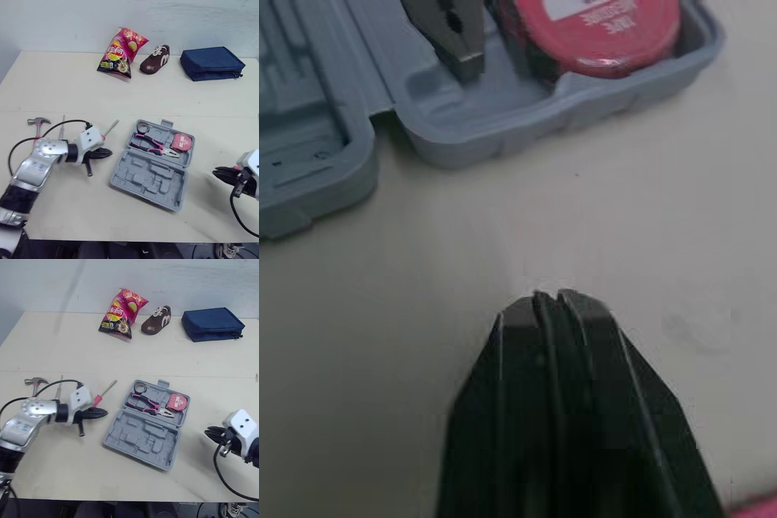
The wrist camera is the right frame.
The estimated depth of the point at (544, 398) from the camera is 6 cm.
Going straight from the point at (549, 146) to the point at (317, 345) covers 9 cm.
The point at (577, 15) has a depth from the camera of 14 cm.
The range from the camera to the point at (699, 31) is 15 cm.
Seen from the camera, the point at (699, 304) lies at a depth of 13 cm.
